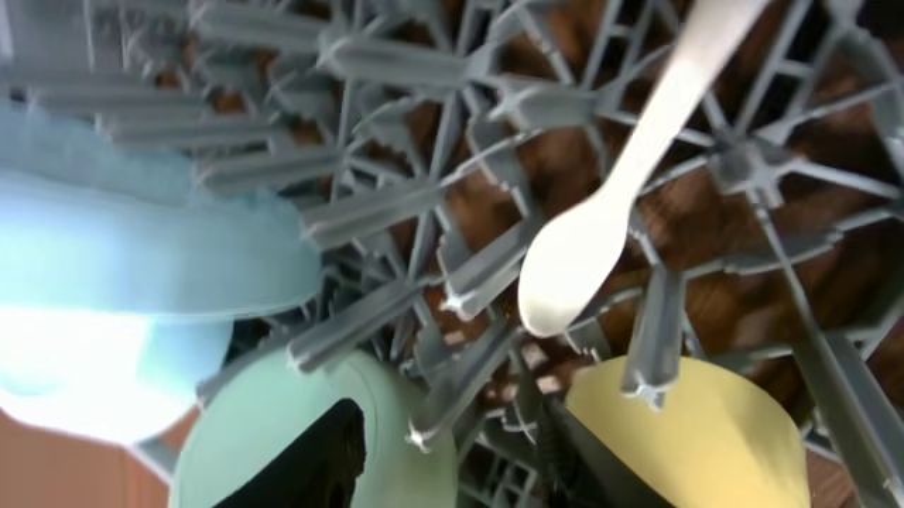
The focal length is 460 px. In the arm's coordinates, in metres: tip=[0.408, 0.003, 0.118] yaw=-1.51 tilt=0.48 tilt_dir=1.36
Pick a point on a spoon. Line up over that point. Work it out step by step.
Spoon: at (620, 212)
Going straight down, the gripper lands at: (548, 293)
Gap right in the image: about 0.019 m
Gap up in the image: about 0.030 m
Image right, in the arm's axes = (cos(yaw), sin(yaw)) = (cos(-1.51), sin(-1.51)) = (0.061, -0.998)
Image up, in the arm's axes = (-sin(yaw), cos(yaw)) = (0.998, 0.061)
Move = gap right * image right + gap up * image up = 0.019 * (0.061, -0.998) + 0.030 * (0.998, 0.061) = (0.031, -0.017) m
New position = tip + move = (0.408, 0.003) + (0.031, -0.017) = (0.439, -0.014) m
Distance to move = sqrt(0.031^2 + (-0.017)^2) = 0.035 m
Lined up before the move (within 0.02 m)? 0.035 >= 0.02, so no
